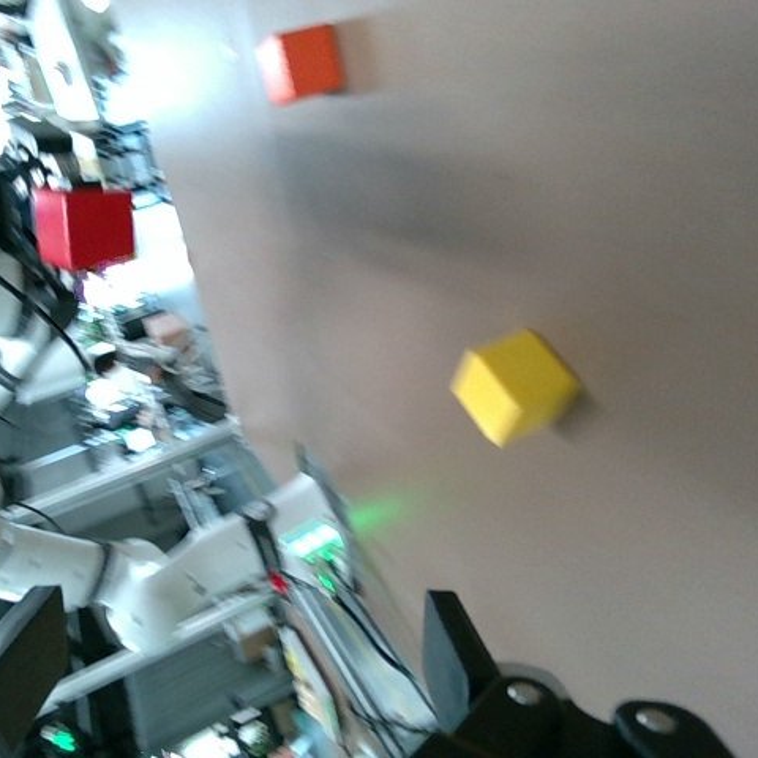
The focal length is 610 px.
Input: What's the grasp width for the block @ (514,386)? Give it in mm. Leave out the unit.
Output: 65
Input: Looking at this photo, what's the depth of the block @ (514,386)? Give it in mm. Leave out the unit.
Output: 373
